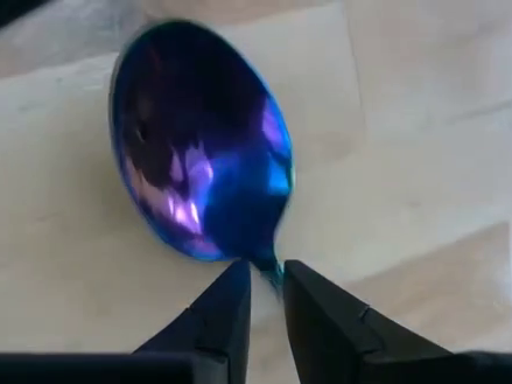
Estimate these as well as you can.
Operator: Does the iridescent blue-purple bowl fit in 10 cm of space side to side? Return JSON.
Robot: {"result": true}
